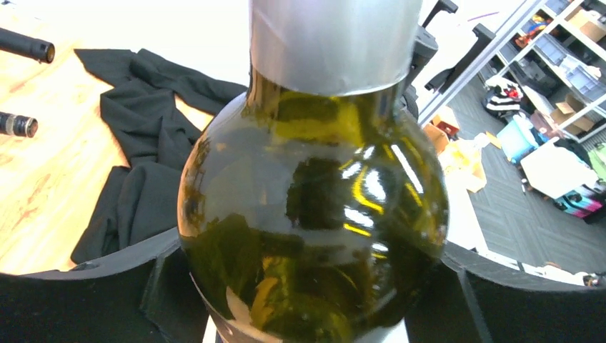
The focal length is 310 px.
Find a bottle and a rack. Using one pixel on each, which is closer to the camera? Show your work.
Bottle: at (312, 216), depth ≈ 6.8 cm
Rack: at (539, 46), depth ≈ 351.0 cm
Compare the depths: 6.8 < 351.0
Closer to the camera: bottle
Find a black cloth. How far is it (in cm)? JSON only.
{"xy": [143, 211], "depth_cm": 41.5}
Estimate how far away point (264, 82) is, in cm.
6.4
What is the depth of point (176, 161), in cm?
48.8
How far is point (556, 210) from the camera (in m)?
2.98
